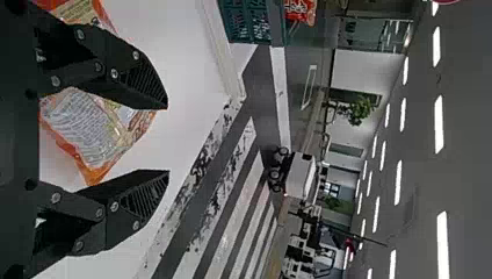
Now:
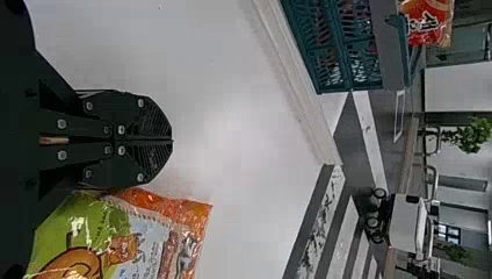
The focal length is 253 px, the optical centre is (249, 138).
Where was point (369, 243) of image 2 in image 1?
[270, 192]
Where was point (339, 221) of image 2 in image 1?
[247, 170]
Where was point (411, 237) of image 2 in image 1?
[301, 186]
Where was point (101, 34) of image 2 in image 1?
out of view
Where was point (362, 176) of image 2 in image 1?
[271, 136]
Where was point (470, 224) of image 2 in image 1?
[346, 182]
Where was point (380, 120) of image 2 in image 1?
[291, 88]
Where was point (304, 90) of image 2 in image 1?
[220, 38]
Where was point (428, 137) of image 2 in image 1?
[329, 109]
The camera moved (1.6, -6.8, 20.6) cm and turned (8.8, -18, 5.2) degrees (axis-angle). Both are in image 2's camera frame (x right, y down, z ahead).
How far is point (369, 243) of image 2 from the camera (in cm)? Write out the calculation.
Match in image 1: (270, 192)
Lens distortion: small
With the camera's turn undone = (270, 192) rotated by (-8.8, 18, -5.2) degrees = (366, 235)
Shift in y = 235 - 243 = -8 px, too small to triangulate
Depth ~ 405.1 cm
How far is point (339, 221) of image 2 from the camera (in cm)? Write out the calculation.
Match in image 1: (247, 170)
Lens distortion: small
With the camera's turn undone = (247, 170) rotated by (-8.8, 18, -5.2) degrees = (336, 210)
Shift in y = 210 - 221 = -11 px
Pixels from centre = 210 - 138 = 72 px
Depth = (focal length * move down - pixels from centre * move ahead) / shift = (253 * (-6.8) - 72 * 20.6) / (-11) = (-1720.4 - 1483.2) / (-11) = -3203.6 / (-11) = 291.2 cm
